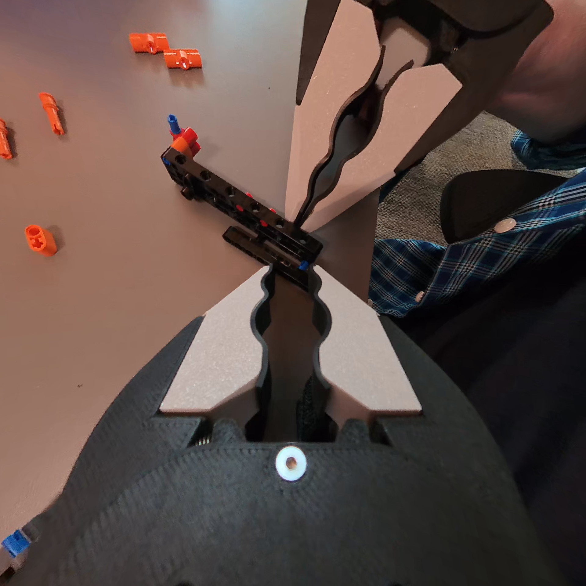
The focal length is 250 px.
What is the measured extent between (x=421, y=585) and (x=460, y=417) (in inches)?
1.41

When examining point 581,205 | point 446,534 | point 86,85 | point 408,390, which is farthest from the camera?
point 86,85

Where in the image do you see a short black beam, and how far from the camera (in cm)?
[253, 244], 14.9 cm

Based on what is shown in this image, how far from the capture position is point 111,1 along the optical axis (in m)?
0.18

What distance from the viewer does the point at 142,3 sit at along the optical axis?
0.609ft

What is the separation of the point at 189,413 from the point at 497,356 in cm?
15.7

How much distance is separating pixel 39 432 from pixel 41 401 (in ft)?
0.04

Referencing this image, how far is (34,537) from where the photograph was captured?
3.93 inches

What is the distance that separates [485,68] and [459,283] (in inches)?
5.25

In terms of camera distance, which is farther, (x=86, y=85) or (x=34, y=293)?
(x=86, y=85)

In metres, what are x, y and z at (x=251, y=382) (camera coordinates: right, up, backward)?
(-0.012, -0.025, -0.069)

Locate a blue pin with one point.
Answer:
(303, 265)

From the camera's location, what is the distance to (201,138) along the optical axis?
16.9 cm

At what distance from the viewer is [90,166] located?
150mm

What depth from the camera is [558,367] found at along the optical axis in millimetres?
115

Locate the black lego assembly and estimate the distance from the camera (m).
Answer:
(234, 203), 0.136 m

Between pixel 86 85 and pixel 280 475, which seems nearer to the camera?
pixel 280 475

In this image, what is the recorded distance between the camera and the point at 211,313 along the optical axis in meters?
0.10

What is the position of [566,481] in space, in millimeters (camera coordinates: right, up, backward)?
(107, -74, -96)

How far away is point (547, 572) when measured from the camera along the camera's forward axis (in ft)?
0.13
